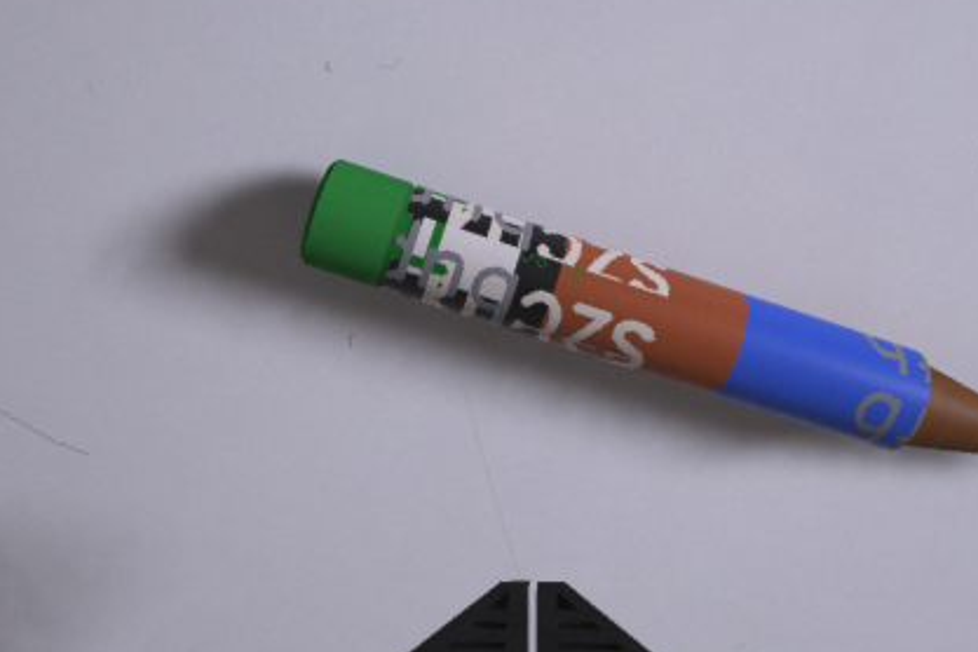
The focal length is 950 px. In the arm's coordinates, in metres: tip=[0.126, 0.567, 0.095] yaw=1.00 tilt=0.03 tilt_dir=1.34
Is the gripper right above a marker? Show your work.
Marker: pixel (653, 320)
Where the gripper would land: (526, 444)
Gap right in the picture ≈ 0.021 m
Gap up in the picture ≈ 0.030 m
Picture right, in the arm's axes = (cos(yaw), sin(yaw)) = (cos(1.00), sin(1.00)) = (0.540, 0.841)
Picture up, in the arm's axes = (-sin(yaw), cos(yaw)) = (-0.841, 0.540)
Move = gap right · picture right + gap up · picture up = 0.021 · (0.540, 0.841) + 0.030 · (-0.841, 0.540) = (-0.014, 0.034) m
Goal = tip + move = (0.126, 0.567) + (-0.014, 0.034) = (0.112, 0.601) m
Length of the move = √((-0.014)² + 0.034²) = 0.037 m
Lined up (within 0.02 m)? 0.037 ≥ 0.02, so no
